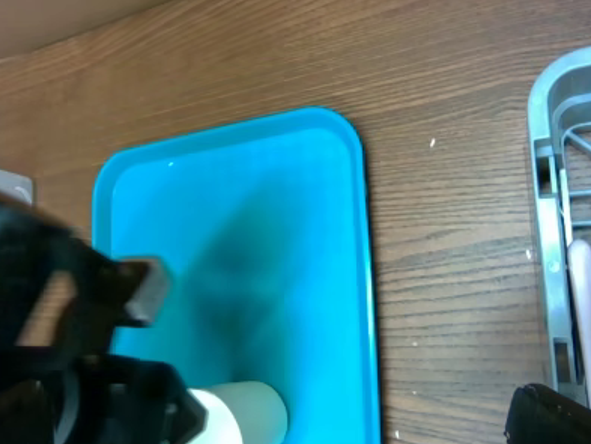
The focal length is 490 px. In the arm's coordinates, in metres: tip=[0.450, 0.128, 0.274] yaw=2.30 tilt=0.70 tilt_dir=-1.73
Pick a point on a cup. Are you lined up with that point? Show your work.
Cup: at (245, 428)
Where the gripper would land if lowered straight down: (471, 314)
Error right in the image ≈ -0.135 m
Error up in the image ≈ -0.076 m
Image right, in the arm's axes = (cos(yaw), sin(yaw)) = (cos(2.30), sin(2.30)) = (-0.666, 0.746)
Image up, in the arm's axes = (-sin(yaw), cos(yaw)) = (-0.746, -0.666)
Move = error right × image right + error up × image up = -0.135 × (-0.666, 0.746) + (-0.076) × (-0.746, -0.666) = (0.147, -0.050) m
Goal = tip + move = (0.450, 0.128) + (0.147, -0.050) = (0.597, 0.078) m
Length of the move = √(0.147² + (-0.050)²) = 0.155 m
Lined up (within 0.02 m)? 0.155 ≥ 0.02, so no
